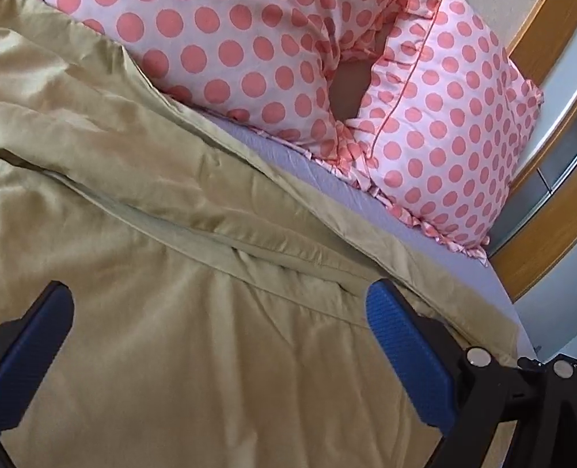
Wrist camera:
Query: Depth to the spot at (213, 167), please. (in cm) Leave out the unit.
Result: 28.1
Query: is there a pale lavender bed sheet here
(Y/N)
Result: Y
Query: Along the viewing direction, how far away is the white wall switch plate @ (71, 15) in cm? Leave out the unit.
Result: no white wall switch plate in this image
